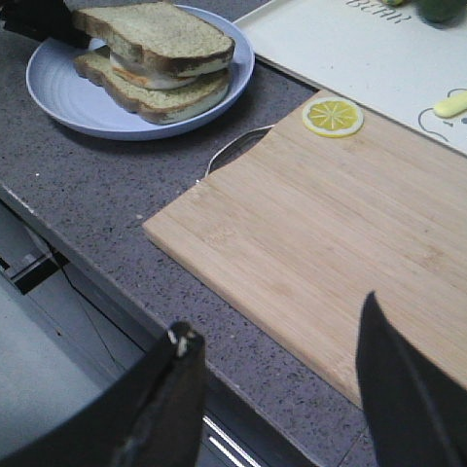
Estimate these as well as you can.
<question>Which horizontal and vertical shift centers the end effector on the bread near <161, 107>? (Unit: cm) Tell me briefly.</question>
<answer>That's 10.7 centimeters left and 1.3 centimeters up.</answer>
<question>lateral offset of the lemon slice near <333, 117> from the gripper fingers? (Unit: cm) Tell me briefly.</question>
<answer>Looks like 5.5 centimeters right.</answer>
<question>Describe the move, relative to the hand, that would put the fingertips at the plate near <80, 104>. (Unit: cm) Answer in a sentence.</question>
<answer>Move the gripper 19.6 centimeters left, 1.1 centimeters up and 39.8 centimeters forward.</answer>
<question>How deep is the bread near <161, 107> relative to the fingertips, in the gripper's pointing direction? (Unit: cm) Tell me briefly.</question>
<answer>Around 36.6 centimeters forward.</answer>
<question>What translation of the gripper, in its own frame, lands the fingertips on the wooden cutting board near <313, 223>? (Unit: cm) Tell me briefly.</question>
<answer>Shift 3.1 centimeters right, 6.2 centimeters down and 25.4 centimeters forward.</answer>
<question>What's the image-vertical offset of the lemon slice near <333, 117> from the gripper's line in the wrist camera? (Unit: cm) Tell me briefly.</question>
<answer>0.5 centimeters up relative to the gripper axis.</answer>
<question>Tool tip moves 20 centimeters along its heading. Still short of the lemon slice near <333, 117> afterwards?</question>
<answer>Yes.</answer>
